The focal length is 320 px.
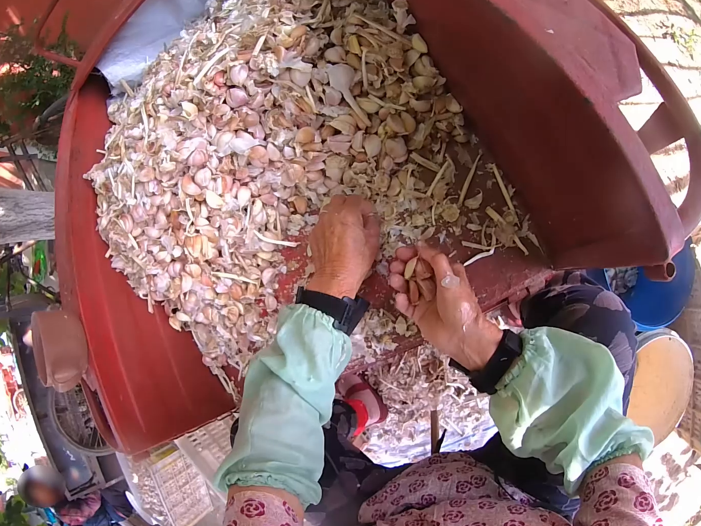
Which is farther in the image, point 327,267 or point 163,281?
point 163,281

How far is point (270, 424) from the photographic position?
25.6 centimetres

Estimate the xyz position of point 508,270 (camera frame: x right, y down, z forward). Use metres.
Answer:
(0.190, 0.006, 0.342)

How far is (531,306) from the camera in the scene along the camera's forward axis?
444mm

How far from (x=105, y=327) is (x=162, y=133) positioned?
0.28 metres

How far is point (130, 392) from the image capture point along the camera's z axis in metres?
0.33

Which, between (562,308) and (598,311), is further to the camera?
(562,308)

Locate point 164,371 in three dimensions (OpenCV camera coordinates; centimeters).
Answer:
(-29.0, 16.6, 40.5)

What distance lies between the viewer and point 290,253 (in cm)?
46.5

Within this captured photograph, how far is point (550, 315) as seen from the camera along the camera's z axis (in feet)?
1.06

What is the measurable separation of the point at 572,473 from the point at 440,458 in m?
0.27

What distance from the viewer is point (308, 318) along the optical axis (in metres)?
0.30

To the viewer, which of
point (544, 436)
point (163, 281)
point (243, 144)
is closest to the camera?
point (544, 436)

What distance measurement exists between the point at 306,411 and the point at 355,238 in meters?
0.19

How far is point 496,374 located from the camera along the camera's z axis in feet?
0.87

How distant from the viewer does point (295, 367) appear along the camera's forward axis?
10.68 inches

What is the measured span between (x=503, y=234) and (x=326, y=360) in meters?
0.24

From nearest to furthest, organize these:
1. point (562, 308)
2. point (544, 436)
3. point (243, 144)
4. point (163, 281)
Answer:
1. point (544, 436)
2. point (562, 308)
3. point (243, 144)
4. point (163, 281)

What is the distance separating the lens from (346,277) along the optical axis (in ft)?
1.08

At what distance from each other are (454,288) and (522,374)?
104mm

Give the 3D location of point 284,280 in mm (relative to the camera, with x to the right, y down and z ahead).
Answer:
(-98, 25, 462)

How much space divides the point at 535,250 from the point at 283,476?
0.36m
